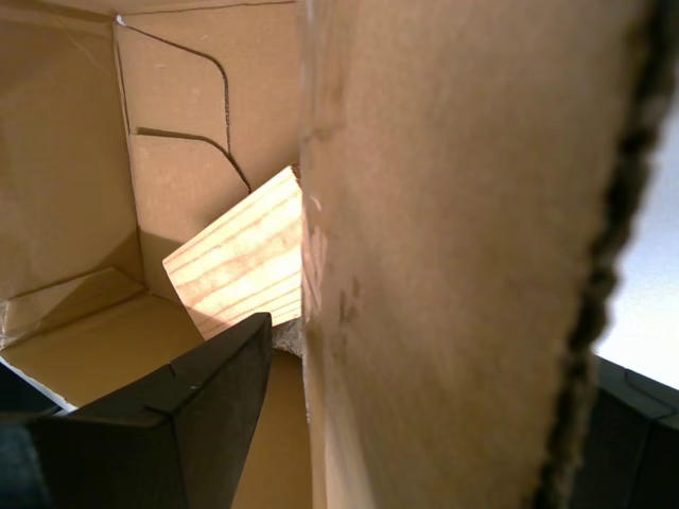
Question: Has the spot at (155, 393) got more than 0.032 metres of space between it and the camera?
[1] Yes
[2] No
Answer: [1] Yes

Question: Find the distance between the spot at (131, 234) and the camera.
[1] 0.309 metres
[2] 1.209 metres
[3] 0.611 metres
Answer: [1] 0.309 metres

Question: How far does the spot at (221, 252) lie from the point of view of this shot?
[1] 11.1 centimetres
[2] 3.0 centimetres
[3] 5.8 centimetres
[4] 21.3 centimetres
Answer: [4] 21.3 centimetres

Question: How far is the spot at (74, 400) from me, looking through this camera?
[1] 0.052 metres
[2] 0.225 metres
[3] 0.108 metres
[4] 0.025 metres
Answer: [2] 0.225 metres

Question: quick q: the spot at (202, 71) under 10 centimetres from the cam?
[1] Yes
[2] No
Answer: [2] No

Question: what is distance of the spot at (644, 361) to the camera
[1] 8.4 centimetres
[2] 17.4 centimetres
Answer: [2] 17.4 centimetres

